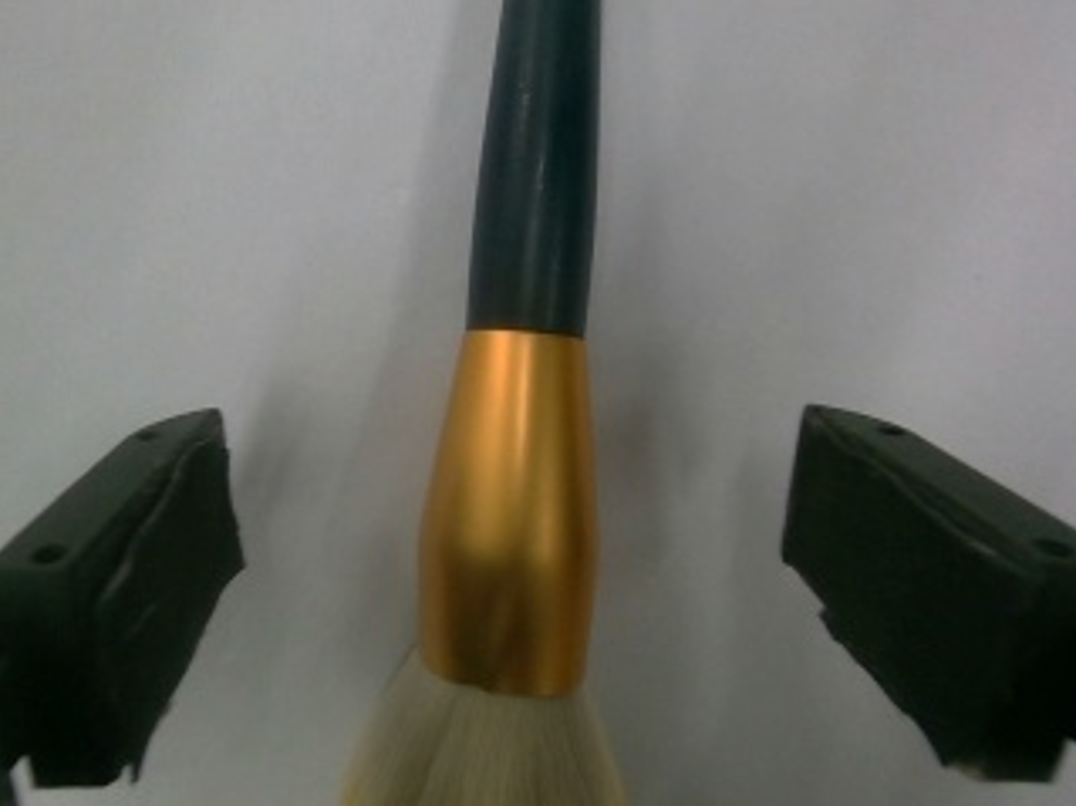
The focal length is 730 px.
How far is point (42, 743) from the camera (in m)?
0.062
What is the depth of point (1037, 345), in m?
0.119
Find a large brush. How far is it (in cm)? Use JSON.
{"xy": [484, 733], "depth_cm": 9.0}
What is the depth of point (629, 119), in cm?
11.4
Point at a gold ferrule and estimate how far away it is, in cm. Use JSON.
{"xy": [511, 510], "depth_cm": 9.4}
